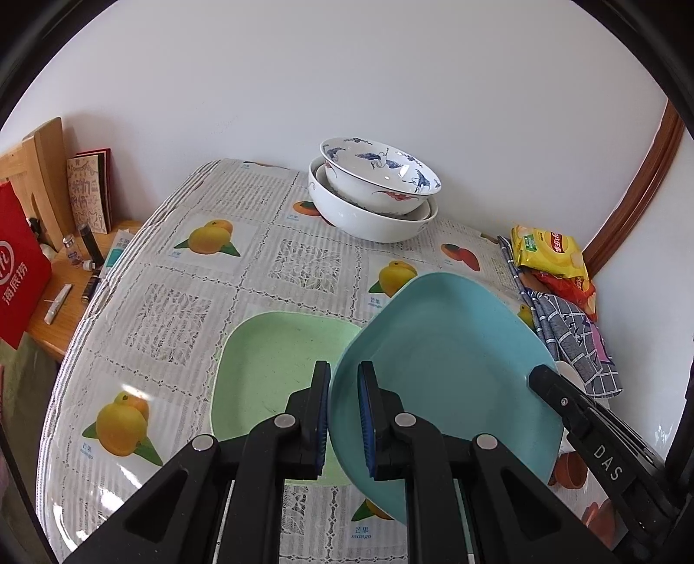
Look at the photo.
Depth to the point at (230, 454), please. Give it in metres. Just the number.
0.065
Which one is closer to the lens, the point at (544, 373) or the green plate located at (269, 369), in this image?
point at (544, 373)
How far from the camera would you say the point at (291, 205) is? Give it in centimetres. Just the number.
38.1
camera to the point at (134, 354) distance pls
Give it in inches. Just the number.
7.6
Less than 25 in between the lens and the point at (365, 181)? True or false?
true
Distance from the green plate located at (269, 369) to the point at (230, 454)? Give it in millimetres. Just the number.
161
